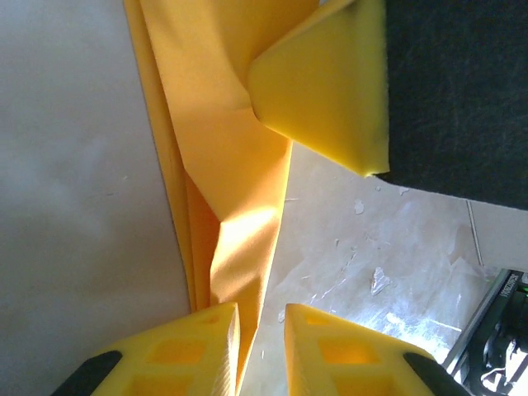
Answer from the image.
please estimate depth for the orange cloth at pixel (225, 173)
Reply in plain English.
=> Approximately 9 cm.
